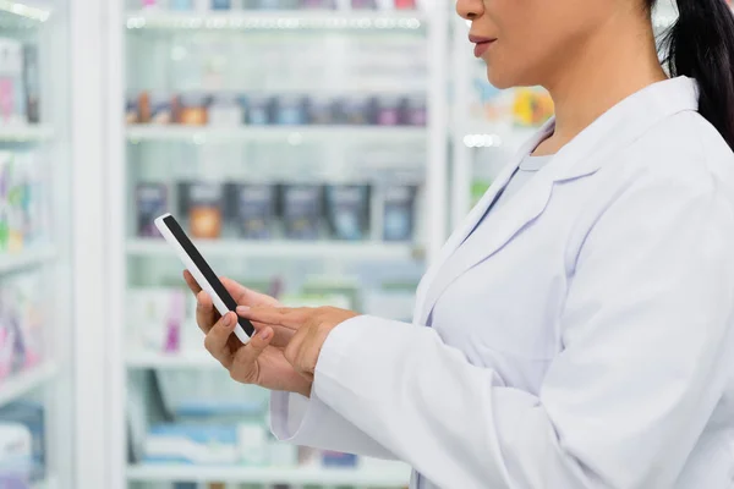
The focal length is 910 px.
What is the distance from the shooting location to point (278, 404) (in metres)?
1.25

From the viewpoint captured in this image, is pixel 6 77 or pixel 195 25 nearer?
pixel 6 77

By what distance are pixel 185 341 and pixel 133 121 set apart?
82cm

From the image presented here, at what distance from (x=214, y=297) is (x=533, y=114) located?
7.62ft

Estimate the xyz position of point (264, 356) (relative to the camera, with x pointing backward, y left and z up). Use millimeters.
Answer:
(-1187, 133, -146)

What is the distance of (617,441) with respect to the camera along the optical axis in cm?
76

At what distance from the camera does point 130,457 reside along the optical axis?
3355 mm

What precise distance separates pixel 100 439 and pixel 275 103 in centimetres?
135

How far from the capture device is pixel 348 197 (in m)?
3.30

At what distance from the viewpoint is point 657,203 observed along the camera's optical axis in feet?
2.60

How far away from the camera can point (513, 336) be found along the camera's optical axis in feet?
2.98

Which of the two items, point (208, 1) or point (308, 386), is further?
point (208, 1)

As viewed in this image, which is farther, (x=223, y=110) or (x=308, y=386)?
(x=223, y=110)

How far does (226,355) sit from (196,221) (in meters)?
2.26

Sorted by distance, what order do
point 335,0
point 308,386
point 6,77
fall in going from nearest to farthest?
point 308,386, point 6,77, point 335,0

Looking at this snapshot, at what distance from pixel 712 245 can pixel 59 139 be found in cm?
273

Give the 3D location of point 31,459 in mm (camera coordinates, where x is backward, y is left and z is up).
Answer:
(-2871, 1057, -676)

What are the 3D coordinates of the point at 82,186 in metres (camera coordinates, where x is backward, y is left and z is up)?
(-3.15, 0.98, 0.20)

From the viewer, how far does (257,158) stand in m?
3.62

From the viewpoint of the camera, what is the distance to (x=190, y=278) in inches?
46.4

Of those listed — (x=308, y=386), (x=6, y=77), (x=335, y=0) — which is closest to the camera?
(x=308, y=386)

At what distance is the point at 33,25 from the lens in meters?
3.03

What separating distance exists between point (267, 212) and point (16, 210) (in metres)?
0.87
